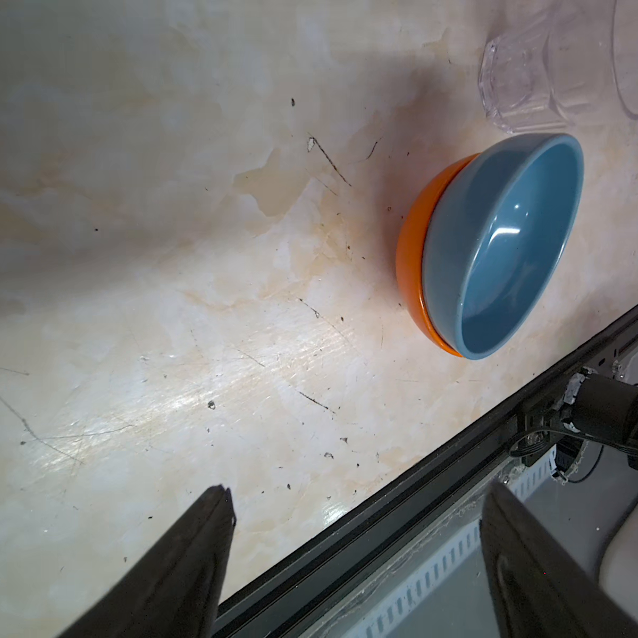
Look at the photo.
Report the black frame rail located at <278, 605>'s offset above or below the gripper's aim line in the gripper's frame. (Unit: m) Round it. down: 0.19 meters
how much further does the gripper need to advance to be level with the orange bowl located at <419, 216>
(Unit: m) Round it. 0.13 meters
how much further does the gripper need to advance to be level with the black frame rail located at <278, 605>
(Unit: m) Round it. 0.07 meters
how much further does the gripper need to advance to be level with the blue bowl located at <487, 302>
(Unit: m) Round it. 0.15 meters
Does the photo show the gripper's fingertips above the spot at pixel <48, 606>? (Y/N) Y
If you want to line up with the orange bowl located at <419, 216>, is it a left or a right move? right
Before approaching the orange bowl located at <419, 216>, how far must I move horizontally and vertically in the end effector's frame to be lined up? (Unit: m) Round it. right: 0.04 meters; up: 0.04 meters
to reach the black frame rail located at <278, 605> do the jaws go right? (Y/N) N
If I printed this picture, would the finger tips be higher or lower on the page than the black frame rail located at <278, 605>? higher
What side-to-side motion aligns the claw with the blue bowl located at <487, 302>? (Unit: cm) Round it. right: 9 centimeters
